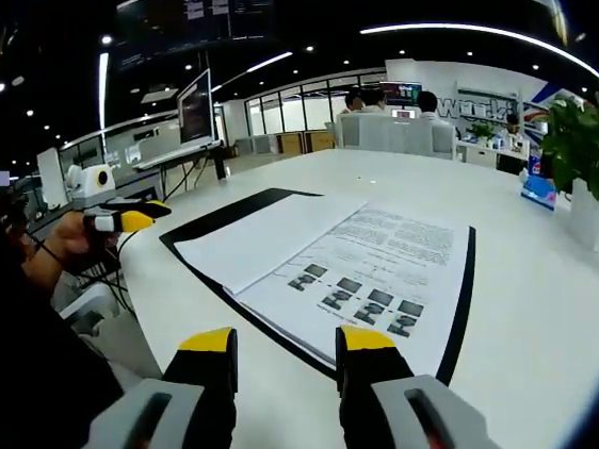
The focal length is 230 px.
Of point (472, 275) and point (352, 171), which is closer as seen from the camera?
point (472, 275)

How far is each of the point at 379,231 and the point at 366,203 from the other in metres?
0.11

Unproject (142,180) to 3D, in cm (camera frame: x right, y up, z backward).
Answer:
(-126.0, 37.4, -146.2)

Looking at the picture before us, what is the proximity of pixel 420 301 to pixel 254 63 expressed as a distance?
18.104ft

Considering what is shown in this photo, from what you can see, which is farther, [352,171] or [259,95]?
[259,95]

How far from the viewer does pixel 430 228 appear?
0.29m

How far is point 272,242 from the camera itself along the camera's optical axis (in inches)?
12.36

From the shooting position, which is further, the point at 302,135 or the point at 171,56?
the point at 302,135

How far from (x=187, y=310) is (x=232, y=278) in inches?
2.51

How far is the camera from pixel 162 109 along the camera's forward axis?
15.211 feet

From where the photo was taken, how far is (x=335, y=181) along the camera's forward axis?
1.984 ft

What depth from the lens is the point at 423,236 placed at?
27.0cm

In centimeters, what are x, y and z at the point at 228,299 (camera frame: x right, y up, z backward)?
(-7.5, -8.0, -22.0)

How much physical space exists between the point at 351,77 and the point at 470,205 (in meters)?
5.96

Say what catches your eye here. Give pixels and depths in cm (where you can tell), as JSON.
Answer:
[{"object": "black mat", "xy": [464, 301], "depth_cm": 17.0}, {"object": "bound document", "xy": [338, 260], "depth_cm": 24.6}, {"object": "table", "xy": [540, 332]}]

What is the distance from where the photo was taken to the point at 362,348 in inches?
3.30

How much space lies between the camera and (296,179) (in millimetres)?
668

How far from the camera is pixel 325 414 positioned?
10.5 cm
